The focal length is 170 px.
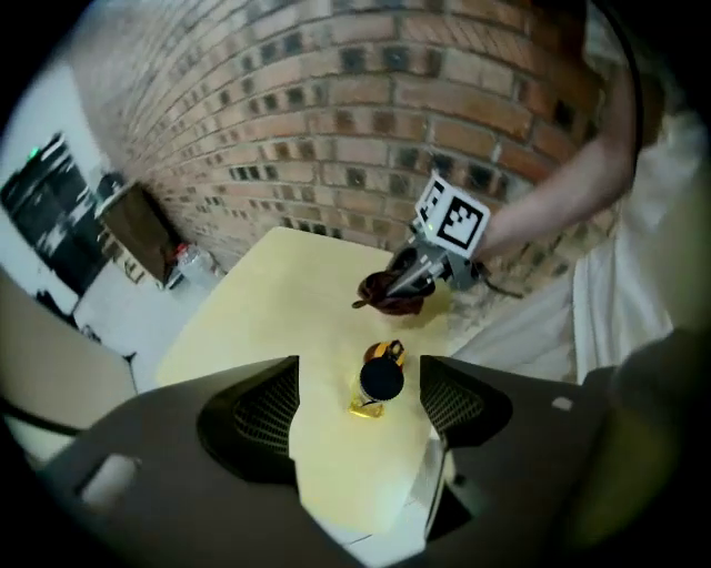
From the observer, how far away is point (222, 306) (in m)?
0.359

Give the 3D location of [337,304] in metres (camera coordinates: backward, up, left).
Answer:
(-0.381, -0.060, 0.048)

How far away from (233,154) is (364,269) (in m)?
0.551

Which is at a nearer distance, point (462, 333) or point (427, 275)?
point (427, 275)

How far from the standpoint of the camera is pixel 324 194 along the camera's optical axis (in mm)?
417

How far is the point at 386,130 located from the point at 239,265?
1.692 feet

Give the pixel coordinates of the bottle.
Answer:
(380,381)

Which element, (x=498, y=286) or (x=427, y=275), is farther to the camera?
(x=498, y=286)

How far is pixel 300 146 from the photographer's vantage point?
0.327 meters

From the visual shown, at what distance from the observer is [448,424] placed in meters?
0.055

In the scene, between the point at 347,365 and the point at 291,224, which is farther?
the point at 291,224

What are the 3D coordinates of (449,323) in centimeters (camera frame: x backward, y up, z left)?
(-66.0, -19.4, -39.5)

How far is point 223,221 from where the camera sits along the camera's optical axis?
27.14 inches

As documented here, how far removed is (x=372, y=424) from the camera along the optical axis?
23.3 centimetres

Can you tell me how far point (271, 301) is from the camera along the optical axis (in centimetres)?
37.8

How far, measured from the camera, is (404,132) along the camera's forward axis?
24.8 cm

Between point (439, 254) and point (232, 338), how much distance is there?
1.430ft

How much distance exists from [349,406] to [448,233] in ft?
1.017
